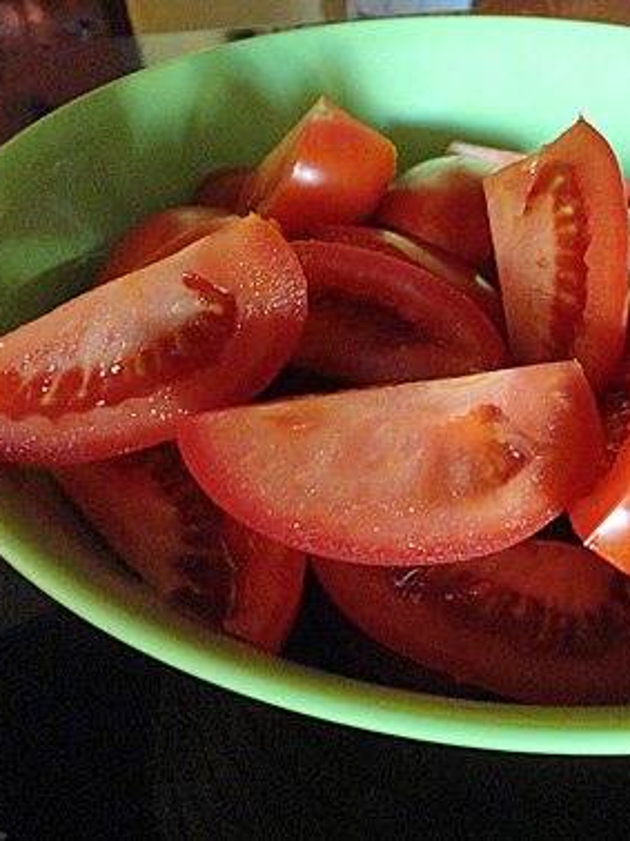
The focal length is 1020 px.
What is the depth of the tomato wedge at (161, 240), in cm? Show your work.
Edges: (97, 276), (232, 215)
Actual size ≈ 3.4 cm
Apparent size = sqrt((232 - 97)^2 + (276 - 215)^2) = 148 px
Depth = focal length * actual size / apparent size = 1020 * 3.4 / 148 = 23.4 cm
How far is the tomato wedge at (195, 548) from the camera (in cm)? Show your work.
Edges: (63, 467), (279, 652)
Actual size ≈ 5.0 cm
Apparent size = sqrt((279 - 63)^2 + (652 - 467)^2) = 284 px
Depth = focal length * actual size / apparent size = 1020 * 5.0 / 284 = 18.0 cm
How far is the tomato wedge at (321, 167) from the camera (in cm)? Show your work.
Edges: (361, 122), (285, 235)
Actual size ≈ 3.0 cm
Apparent size = sqrt((361 - 285)^2 + (235 - 122)^2) = 136 px
Depth = focal length * actual size / apparent size = 1020 * 3.0 / 136 = 22.5 cm
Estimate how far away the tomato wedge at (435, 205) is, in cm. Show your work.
Edges: (380, 205), (492, 255)
Actual size ≈ 2.9 cm
Apparent size = sqrt((492 - 380)^2 + (255 - 205)^2) = 123 px
Depth = focal length * actual size / apparent size = 1020 * 2.9 / 123 = 24.0 cm
